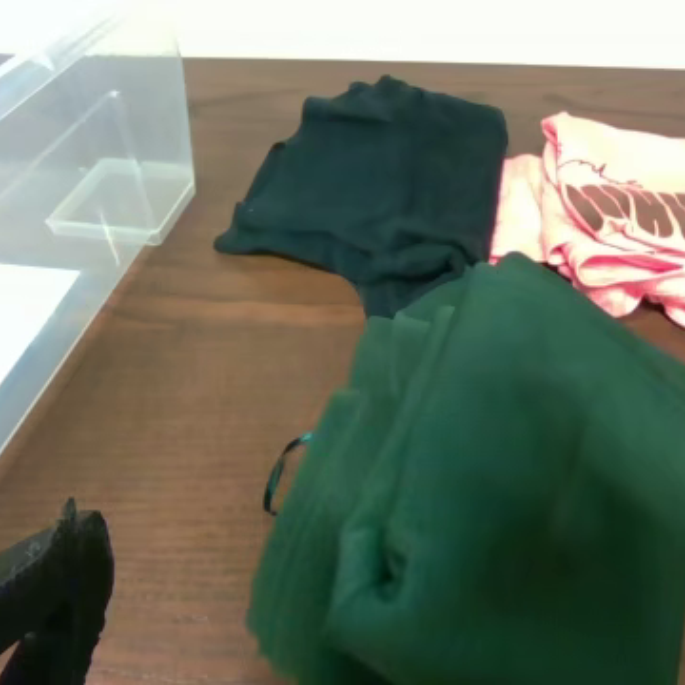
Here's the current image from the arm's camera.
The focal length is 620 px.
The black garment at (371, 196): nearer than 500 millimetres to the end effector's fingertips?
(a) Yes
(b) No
(a)
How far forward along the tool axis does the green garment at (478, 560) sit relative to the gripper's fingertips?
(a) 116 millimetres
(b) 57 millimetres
(b)
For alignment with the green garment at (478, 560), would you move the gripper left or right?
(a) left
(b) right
(b)
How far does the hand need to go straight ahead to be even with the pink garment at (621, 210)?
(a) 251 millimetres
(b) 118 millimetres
(a)
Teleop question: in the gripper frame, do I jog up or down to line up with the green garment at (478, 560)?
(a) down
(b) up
(a)
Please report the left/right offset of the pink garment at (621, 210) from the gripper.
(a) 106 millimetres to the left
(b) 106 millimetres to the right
(b)
